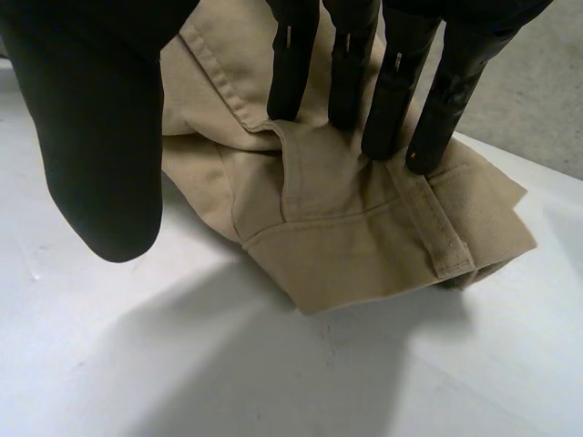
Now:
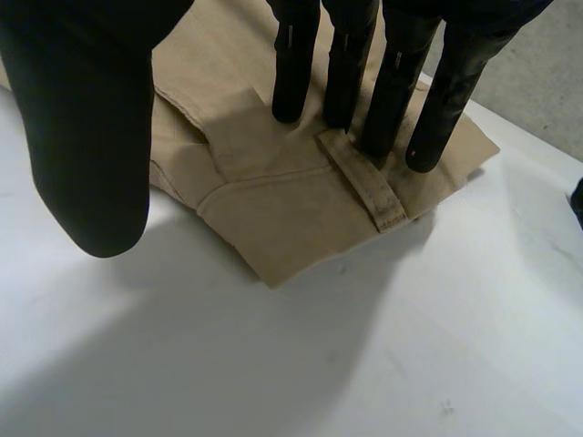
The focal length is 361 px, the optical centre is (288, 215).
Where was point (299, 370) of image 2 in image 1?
out of view
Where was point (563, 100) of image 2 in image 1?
[579, 134]
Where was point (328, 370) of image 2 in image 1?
out of view
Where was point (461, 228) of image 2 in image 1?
[533, 297]
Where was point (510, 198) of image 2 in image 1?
[565, 249]
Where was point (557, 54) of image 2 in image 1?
[564, 92]
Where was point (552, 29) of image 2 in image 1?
[555, 71]
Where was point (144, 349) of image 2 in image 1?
out of view
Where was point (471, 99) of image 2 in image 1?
[485, 142]
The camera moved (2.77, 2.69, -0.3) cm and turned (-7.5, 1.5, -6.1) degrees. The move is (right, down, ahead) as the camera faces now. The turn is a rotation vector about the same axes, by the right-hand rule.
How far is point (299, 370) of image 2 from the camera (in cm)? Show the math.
Same point in image 1: out of view, so can't triangulate
Depth by eye ~ 11.6 cm
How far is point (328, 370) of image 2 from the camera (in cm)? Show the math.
Same point in image 1: out of view, so can't triangulate
Depth by eye ~ 12.0 cm
